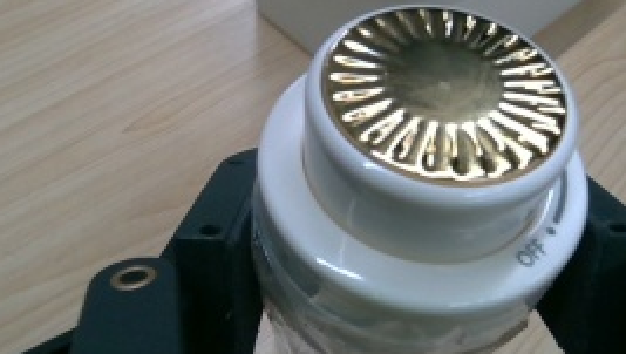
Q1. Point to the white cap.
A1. (427, 191)

